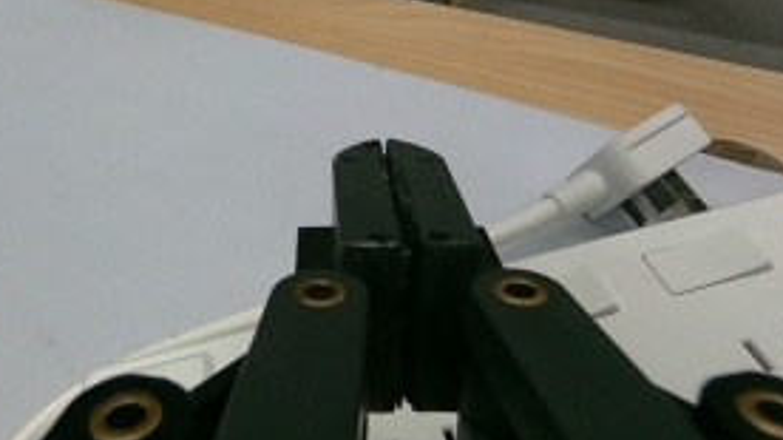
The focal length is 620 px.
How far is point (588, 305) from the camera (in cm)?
15.3
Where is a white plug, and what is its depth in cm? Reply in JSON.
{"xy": [648, 151], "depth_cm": 18.1}
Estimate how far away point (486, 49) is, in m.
0.32
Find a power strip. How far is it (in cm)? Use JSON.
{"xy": [756, 288], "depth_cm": 15.3}
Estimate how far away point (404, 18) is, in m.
0.35
